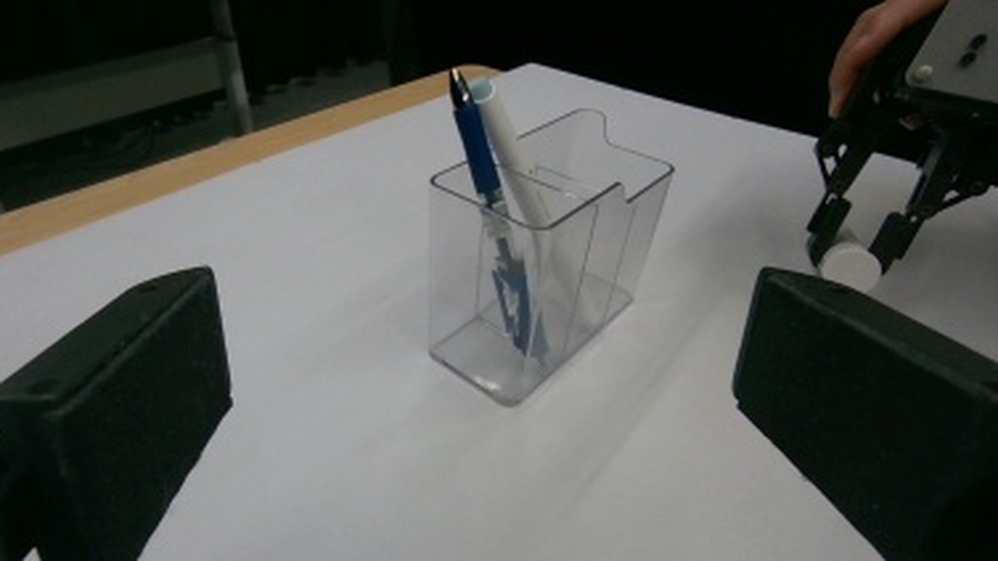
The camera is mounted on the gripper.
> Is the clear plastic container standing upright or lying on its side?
The clear plastic container is standing upright.
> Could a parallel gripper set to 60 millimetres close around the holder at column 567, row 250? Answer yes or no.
No
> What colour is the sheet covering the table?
White
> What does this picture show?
A clear plastic holder with a blue pen and a white stick-like item in it stands on a white-covered table, with dark gripper jaws in the foreground and another gripper holding a white round object at the right.
